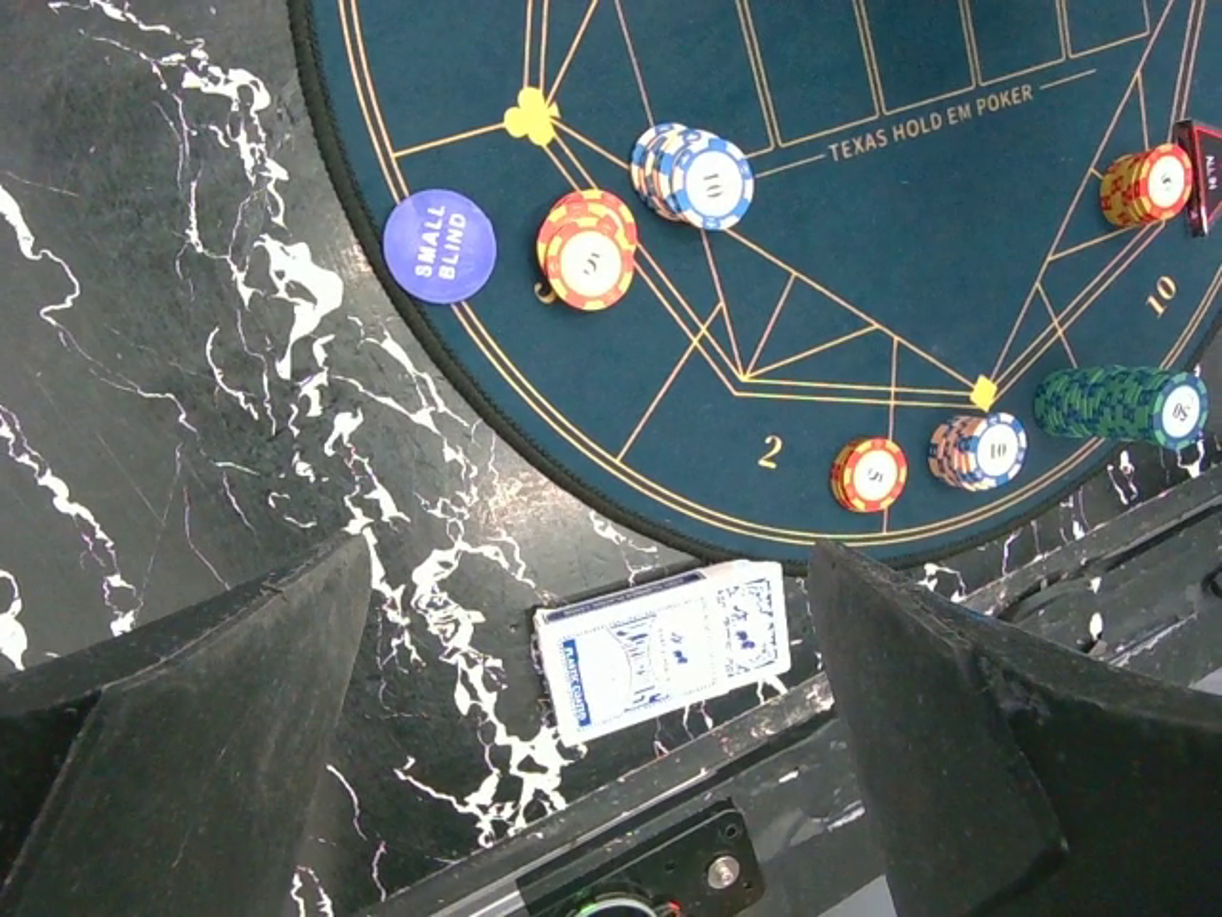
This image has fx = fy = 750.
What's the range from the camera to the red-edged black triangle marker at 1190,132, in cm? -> 43.6 centimetres.
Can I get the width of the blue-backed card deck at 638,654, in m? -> 0.067 metres.
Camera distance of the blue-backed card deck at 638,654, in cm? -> 37.1 centimetres.
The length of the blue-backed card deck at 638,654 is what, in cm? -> 12.9 centimetres.
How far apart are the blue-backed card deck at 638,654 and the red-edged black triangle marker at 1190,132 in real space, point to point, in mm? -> 444 millimetres.
